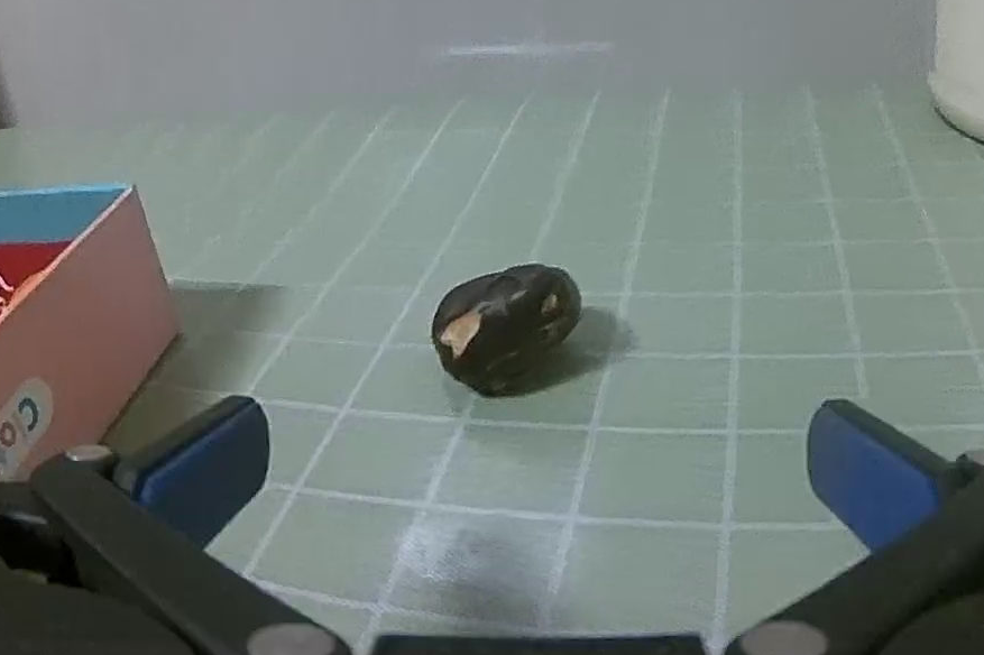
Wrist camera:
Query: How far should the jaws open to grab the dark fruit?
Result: I'd put it at 0.031 meters.
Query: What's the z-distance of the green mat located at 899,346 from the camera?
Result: 0.234 meters or so.
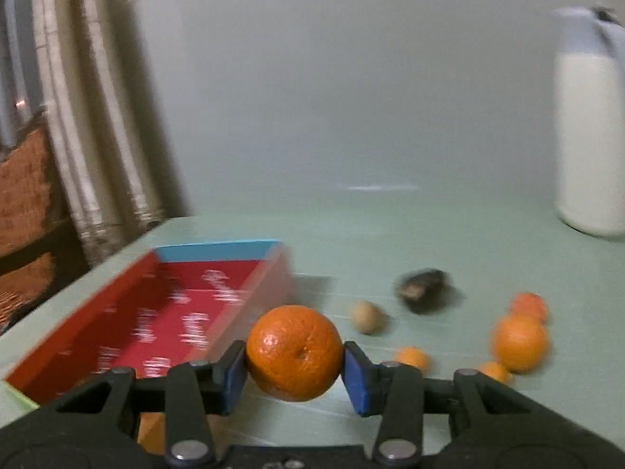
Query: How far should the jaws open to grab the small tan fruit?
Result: I'd put it at 0.030 meters.
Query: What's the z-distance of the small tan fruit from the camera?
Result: 0.265 meters or so.
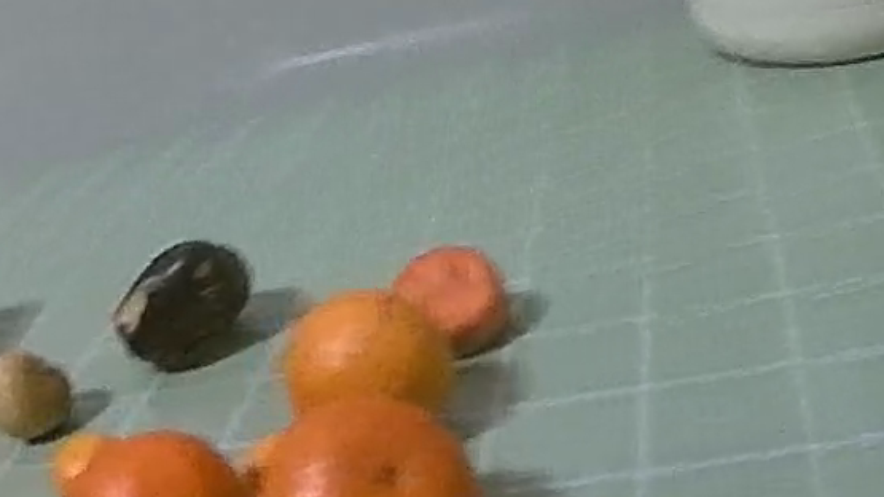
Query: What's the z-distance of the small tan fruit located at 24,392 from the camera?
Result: 0.334 meters or so.
